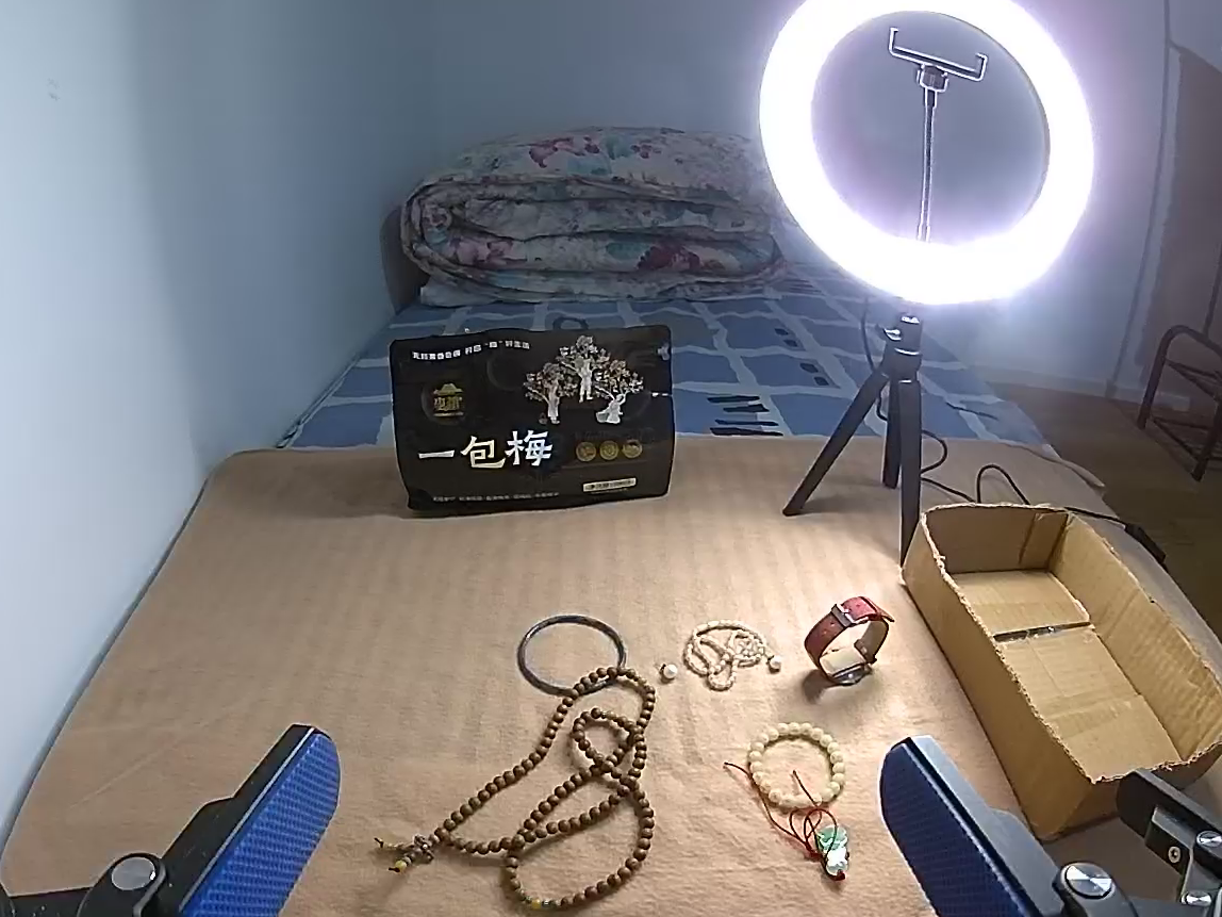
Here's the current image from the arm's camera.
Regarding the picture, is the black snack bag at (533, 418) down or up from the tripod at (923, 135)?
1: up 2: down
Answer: 2
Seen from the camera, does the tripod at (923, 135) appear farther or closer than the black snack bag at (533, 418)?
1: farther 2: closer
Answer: 2
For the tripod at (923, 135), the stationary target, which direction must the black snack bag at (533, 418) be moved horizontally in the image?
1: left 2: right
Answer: 2
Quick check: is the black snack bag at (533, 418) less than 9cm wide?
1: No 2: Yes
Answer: 1
